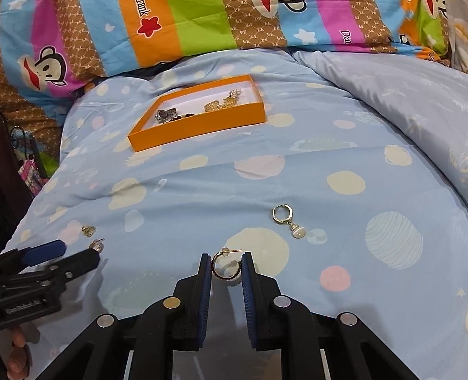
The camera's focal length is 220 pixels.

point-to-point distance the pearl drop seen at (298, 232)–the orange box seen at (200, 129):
8.2 inches
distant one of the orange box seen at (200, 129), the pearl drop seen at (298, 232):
the orange box
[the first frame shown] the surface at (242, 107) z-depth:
11.0 inches
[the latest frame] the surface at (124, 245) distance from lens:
6.8 inches
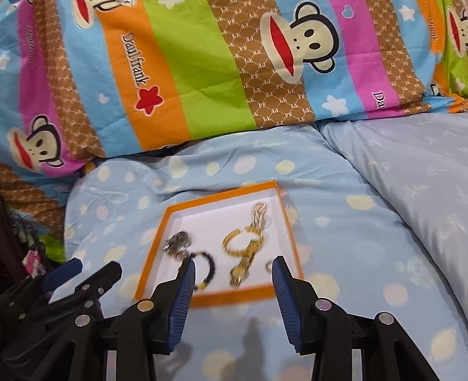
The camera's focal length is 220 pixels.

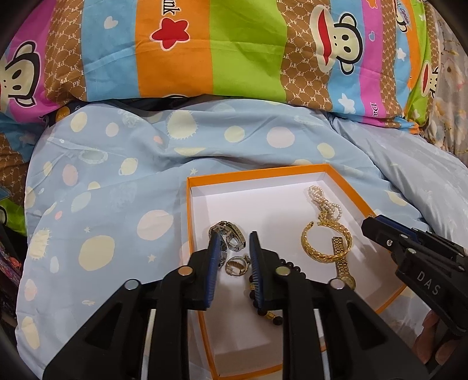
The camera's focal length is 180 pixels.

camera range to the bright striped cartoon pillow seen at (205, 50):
9.6 inches
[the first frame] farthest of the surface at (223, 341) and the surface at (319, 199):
the surface at (319, 199)
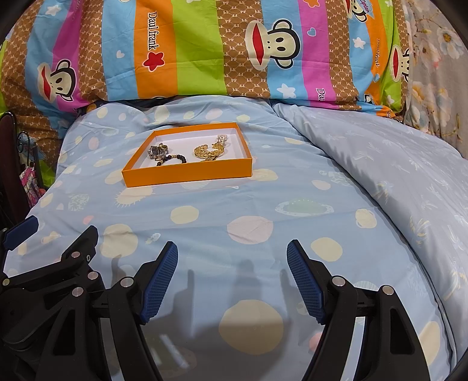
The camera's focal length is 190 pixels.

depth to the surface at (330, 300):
2.4 inches
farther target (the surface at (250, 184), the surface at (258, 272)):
the surface at (250, 184)
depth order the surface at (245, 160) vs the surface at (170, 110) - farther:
the surface at (170, 110)
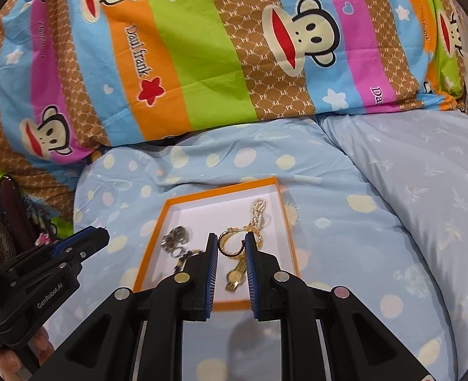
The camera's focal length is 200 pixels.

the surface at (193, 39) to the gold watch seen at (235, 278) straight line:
18.0 inches
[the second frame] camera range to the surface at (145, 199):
20.4 inches
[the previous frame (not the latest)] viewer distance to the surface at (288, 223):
7.8 inches
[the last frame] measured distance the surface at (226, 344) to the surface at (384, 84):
25.2 inches
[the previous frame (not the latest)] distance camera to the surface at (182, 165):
10.2 inches
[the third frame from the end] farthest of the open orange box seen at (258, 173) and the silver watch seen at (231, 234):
the open orange box
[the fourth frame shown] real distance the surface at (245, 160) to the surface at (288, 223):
4.5 inches
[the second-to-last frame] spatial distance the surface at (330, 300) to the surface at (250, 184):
8.3 inches
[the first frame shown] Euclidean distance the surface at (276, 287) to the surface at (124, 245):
5.7 inches
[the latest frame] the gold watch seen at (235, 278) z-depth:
8.9 inches
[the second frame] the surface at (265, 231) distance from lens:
12.4 inches
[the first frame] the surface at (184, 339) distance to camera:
2.3 inches
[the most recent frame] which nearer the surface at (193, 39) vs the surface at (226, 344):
the surface at (226, 344)
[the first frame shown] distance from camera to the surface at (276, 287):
3.4 inches
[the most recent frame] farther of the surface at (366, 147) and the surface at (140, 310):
the surface at (366, 147)
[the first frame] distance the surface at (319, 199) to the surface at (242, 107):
6.8 inches
